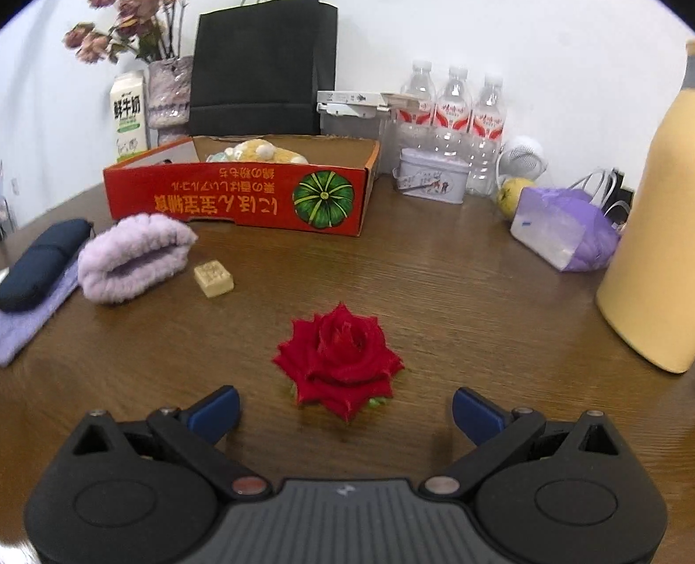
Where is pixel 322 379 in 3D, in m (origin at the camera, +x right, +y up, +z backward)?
(-0.011, -0.043, -0.142)

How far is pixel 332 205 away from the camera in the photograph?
1.001ft

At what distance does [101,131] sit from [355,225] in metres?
0.906

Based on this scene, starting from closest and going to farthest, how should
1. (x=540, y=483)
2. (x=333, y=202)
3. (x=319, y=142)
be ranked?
(x=540, y=483) → (x=333, y=202) → (x=319, y=142)

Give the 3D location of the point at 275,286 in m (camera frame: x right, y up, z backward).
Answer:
(-0.053, -0.003, -0.240)

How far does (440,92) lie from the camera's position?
0.488 meters

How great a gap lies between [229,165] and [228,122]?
290 mm

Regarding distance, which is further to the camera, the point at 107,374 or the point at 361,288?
the point at 361,288

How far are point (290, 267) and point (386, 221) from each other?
148mm

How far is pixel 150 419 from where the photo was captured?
7.3 centimetres

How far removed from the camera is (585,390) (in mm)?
168

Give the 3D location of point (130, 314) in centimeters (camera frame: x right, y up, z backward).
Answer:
(-15.5, -2.0, -19.7)

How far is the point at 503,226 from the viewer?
1.349ft

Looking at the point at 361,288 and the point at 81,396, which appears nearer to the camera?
the point at 81,396

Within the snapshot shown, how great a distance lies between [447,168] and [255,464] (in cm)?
44.5

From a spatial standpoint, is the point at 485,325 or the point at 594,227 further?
the point at 594,227

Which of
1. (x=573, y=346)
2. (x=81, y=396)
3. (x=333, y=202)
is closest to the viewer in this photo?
(x=81, y=396)

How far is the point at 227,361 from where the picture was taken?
0.568 feet

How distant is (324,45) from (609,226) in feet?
1.639

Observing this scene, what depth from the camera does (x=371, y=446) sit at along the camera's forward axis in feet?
0.448

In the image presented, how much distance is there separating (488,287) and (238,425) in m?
0.224

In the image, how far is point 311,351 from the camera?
5.79 inches

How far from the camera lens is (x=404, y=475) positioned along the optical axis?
0.406 feet
